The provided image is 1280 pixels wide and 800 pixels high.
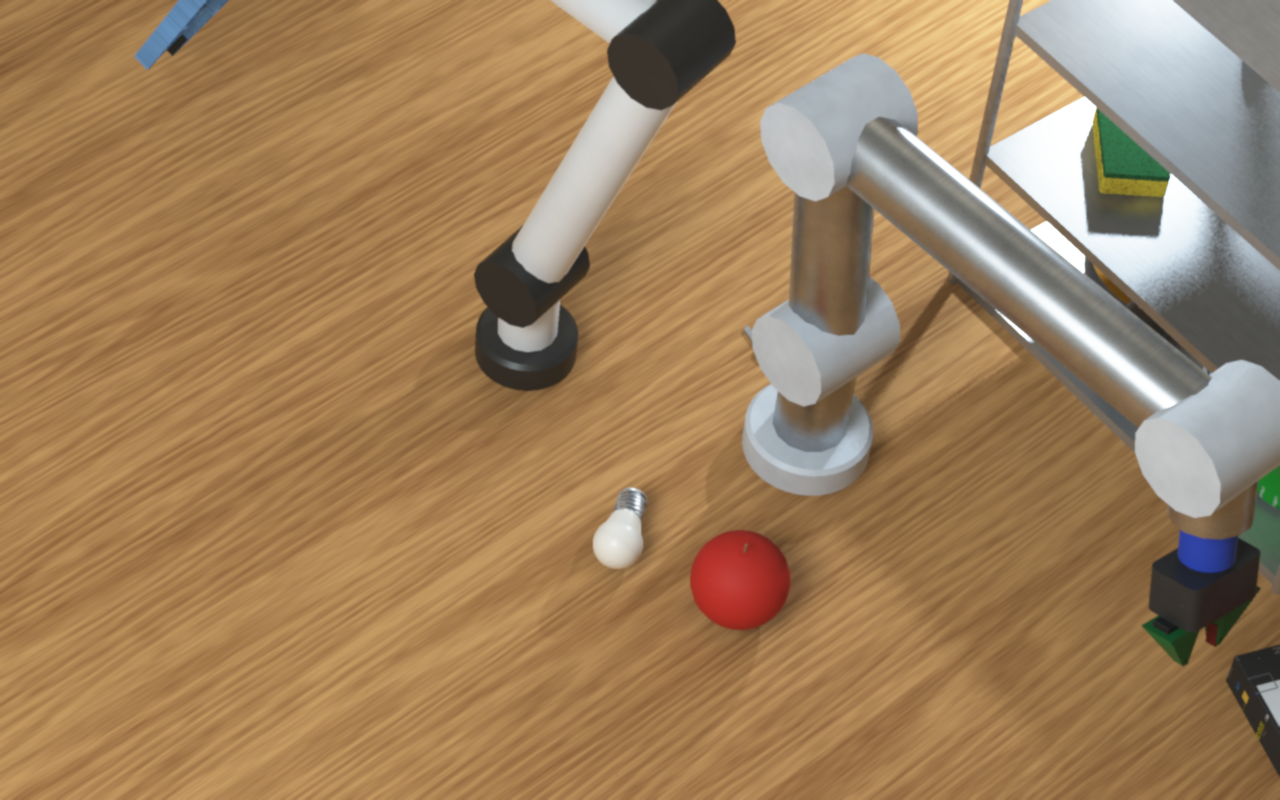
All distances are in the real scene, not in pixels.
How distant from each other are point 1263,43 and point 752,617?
2.055ft

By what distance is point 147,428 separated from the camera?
2.90m

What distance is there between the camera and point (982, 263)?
257.5cm

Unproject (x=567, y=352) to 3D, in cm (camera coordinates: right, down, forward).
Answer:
(-6.4, -4.2, 295.0)

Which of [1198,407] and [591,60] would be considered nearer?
[1198,407]

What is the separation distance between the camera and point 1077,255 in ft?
10.19

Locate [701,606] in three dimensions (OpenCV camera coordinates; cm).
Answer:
(5.1, 17.2, 278.1)

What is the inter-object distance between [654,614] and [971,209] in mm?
469

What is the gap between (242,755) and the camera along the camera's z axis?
2692 mm

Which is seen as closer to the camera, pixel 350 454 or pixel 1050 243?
pixel 350 454

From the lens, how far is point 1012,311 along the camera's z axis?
8.436ft

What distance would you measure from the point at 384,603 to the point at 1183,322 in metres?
0.72

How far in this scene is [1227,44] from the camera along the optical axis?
8.587 feet

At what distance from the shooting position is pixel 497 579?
2826mm

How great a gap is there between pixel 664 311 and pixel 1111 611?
0.50m

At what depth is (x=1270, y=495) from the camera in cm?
291.5

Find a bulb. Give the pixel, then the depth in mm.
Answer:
(622, 531), 2815 mm

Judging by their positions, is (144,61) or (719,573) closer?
(719,573)
